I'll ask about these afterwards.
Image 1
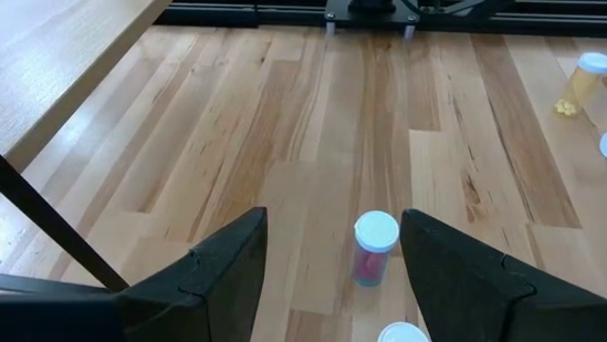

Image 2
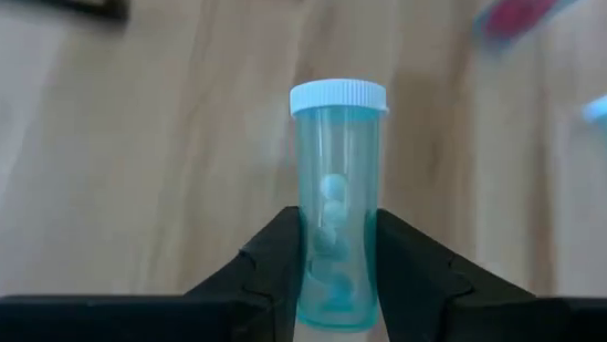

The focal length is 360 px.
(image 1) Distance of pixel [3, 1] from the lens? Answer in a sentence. The range from the camera to pixel [3, 1] is 259 millimetres.
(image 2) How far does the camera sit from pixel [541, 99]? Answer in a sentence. Pixel [541, 99] appears at a camera distance of 181 millimetres.
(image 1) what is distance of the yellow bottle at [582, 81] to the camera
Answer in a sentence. The depth of the yellow bottle at [582, 81] is 334 millimetres.
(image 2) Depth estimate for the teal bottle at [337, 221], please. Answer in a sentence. From the lens, the teal bottle at [337, 221] is about 95 millimetres away.
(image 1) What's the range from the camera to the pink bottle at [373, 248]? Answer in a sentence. The distance from the camera to the pink bottle at [373, 248] is 215 millimetres.
